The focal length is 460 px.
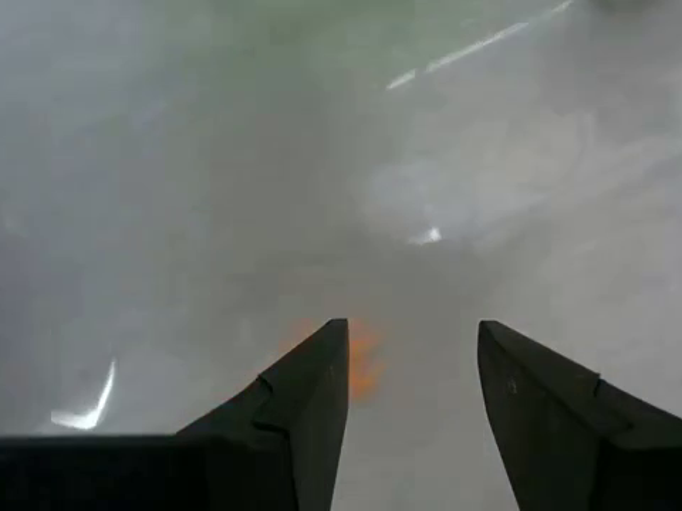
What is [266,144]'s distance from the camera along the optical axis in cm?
15.0

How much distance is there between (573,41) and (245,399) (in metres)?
0.157

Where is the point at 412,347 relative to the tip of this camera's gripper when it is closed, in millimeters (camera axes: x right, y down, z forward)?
(7, 12, 51)

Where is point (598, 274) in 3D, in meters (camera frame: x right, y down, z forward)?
(0.094, 0.007, 0.161)

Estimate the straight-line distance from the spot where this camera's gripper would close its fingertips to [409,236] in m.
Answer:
0.055

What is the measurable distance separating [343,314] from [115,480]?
0.399ft

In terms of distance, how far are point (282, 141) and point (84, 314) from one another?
0.084 metres

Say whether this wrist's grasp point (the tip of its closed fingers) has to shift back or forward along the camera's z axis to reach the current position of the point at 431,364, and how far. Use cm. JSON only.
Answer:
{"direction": "forward", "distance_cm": 5.2}

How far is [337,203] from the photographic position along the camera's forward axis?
6.04 inches

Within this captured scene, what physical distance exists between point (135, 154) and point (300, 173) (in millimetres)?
51

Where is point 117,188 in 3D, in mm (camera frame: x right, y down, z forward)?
(-70, -21, 149)

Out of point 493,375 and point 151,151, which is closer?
point 493,375

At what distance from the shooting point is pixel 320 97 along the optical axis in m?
0.150

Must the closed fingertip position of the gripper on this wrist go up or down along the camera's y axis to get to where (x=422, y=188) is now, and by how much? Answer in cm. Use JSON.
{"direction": "up", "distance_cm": 4.3}

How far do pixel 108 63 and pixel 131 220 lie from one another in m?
0.048

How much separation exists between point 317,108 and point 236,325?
76mm

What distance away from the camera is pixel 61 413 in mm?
155

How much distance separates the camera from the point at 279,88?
0.488 ft

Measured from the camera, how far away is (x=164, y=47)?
14.6 cm

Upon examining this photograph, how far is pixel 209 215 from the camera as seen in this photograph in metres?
0.151

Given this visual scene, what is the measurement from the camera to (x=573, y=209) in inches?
6.23

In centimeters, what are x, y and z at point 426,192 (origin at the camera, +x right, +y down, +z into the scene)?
(2.9, -2.1, 15.5)

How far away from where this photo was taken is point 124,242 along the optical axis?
15.1 centimetres

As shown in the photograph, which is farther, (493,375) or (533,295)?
(533,295)

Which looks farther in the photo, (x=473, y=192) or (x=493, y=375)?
(x=473, y=192)
